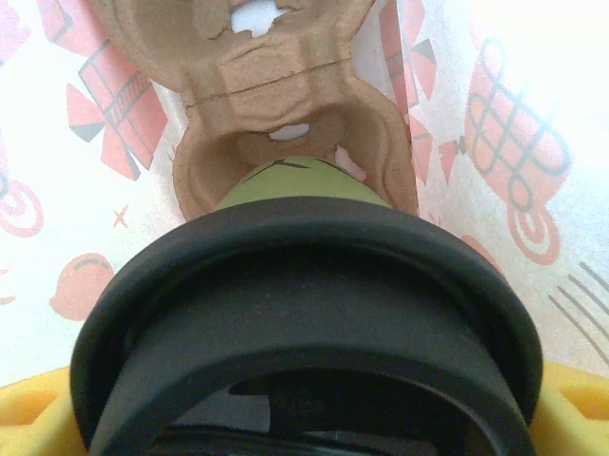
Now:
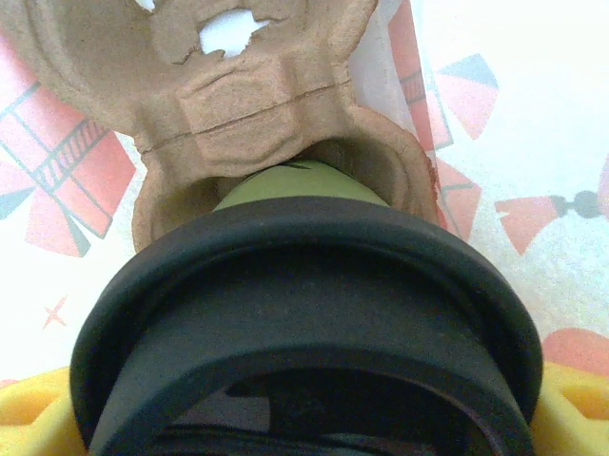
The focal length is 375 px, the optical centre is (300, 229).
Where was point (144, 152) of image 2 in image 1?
[187, 106]
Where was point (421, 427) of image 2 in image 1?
on the gripper
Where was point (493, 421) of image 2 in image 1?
on the gripper
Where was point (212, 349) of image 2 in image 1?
on the gripper
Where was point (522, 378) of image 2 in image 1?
on the gripper
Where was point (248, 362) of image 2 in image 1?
on the gripper
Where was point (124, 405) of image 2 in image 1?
on the gripper
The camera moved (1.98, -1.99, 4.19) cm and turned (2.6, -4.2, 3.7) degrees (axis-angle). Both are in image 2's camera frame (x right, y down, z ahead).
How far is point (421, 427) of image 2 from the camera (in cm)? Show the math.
In image 1: it moves with the camera, so can't triangulate
Depth by eye: about 6.3 cm
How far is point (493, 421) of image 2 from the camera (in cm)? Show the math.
In image 1: it moves with the camera, so can't triangulate
Depth by eye: about 5.4 cm
